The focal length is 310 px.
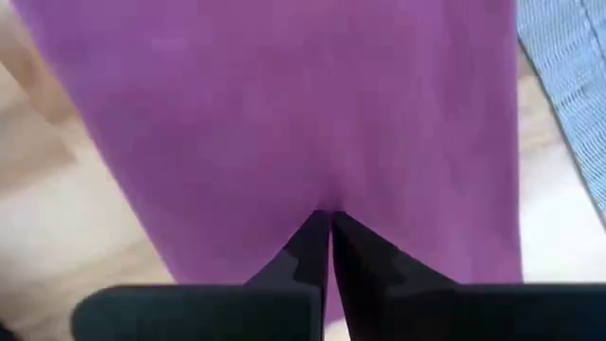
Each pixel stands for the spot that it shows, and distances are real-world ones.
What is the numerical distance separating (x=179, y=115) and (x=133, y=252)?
0.190 feet

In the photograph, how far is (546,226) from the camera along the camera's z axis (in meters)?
0.13

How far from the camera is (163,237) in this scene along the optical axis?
0.11 metres

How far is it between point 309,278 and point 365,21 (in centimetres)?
7.9

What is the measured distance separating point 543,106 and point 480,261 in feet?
0.22

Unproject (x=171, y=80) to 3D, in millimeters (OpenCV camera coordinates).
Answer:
(-42, -29, 95)

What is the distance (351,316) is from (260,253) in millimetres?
49

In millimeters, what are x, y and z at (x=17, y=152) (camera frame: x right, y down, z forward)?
(-93, -6, 98)

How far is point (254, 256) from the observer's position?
0.392ft

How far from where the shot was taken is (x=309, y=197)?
0.11m

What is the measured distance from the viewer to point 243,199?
0.11m

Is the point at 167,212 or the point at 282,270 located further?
the point at 167,212

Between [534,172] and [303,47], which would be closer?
[303,47]

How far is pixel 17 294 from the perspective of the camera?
11.7cm

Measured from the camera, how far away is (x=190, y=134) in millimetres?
102

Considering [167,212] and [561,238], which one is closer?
[167,212]

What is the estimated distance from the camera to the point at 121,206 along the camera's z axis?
10.9 cm

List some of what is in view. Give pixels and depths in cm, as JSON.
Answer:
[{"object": "magenta cloth", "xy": [283, 113], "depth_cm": 10.2}]
